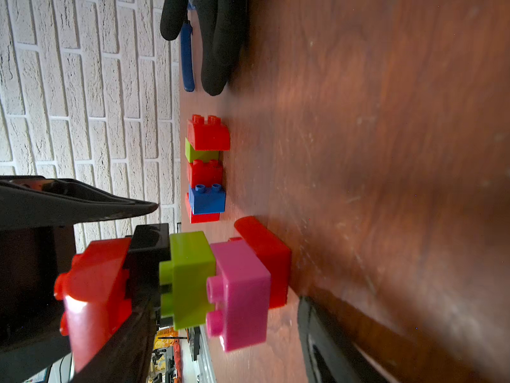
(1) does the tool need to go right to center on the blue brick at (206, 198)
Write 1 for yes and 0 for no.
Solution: 0
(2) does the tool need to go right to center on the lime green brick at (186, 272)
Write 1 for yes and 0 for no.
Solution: 0
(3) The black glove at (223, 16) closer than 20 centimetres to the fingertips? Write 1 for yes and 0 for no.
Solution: 1
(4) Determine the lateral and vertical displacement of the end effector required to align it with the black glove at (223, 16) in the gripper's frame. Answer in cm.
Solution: left 0.5 centimetres, up 11.7 centimetres
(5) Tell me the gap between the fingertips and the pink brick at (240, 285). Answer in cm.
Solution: 2.0 centimetres
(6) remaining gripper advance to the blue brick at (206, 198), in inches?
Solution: 4.5 inches
